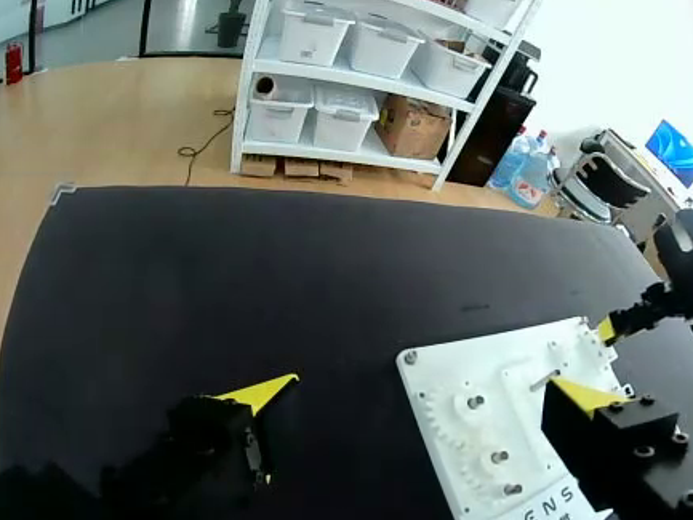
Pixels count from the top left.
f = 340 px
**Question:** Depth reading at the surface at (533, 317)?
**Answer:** 37.7 cm or so.

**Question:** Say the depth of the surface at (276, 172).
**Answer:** 156.5 cm or so.

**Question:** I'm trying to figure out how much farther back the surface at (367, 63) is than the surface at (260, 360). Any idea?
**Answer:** Roughly 96.5 cm.

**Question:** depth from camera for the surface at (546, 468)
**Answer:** About 23.1 cm from the camera.

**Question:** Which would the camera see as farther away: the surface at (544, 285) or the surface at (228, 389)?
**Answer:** My answer is the surface at (544, 285).

